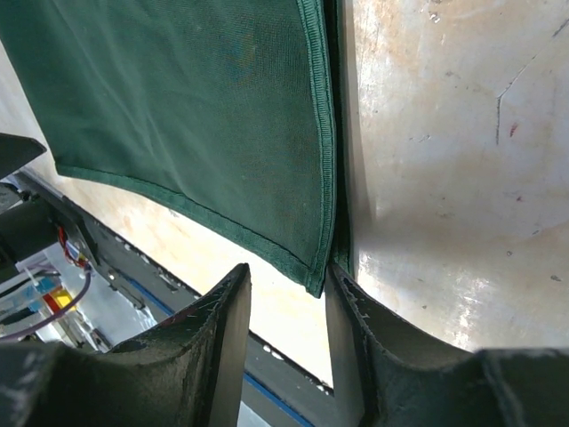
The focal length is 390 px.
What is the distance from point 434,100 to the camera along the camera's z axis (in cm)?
9.9

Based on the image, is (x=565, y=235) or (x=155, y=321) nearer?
(x=565, y=235)

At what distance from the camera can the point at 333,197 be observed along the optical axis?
0.136 metres

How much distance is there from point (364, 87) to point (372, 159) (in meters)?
0.023

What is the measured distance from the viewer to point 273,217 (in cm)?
17.1

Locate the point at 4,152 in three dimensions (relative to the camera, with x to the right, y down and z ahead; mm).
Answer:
(-210, -46, 293)

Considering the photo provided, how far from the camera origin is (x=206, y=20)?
0.138 m

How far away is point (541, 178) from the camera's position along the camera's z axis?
0.296 ft

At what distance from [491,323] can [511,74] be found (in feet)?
0.261

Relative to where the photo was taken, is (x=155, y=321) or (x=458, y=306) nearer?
(x=458, y=306)

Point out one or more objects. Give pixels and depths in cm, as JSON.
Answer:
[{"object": "napkin", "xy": [188, 116], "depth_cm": 17.6}]

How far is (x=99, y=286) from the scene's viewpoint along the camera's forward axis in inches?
22.06

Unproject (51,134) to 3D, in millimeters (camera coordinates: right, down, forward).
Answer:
(-162, -55, 272)

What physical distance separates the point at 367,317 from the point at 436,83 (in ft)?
0.200

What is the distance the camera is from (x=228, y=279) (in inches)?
4.78

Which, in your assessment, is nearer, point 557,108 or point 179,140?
point 557,108

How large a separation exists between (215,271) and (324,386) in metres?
0.101

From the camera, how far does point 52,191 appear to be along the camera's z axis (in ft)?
1.532
